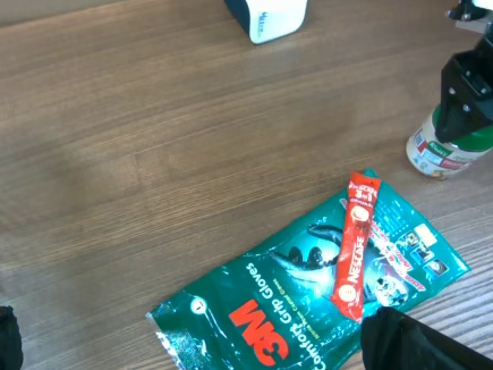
The gripper's remaining advance to be level with the green lid at column 484, row 139 is 10.2 in.
The left/right displacement of the green lid at column 484, row 139 relative to the tool tip is 10.6 in right.
